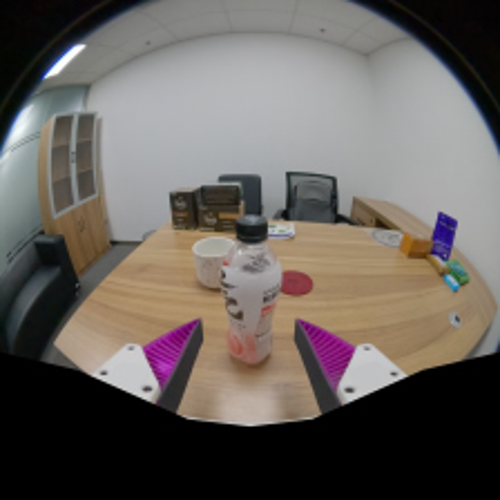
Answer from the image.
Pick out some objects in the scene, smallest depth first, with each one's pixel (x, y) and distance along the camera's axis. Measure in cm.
- plastic bottle: [251, 275]; 17.8 cm
- red round coaster: [295, 282]; 43.3 cm
- white cup: [210, 253]; 44.1 cm
- dark brown box: [226, 193]; 62.2 cm
- dark brown box: [184, 199]; 64.8 cm
- dark brown box: [210, 217]; 66.3 cm
- black mesh office chair: [309, 197]; 131.2 cm
- black mesh office chair: [251, 184]; 155.2 cm

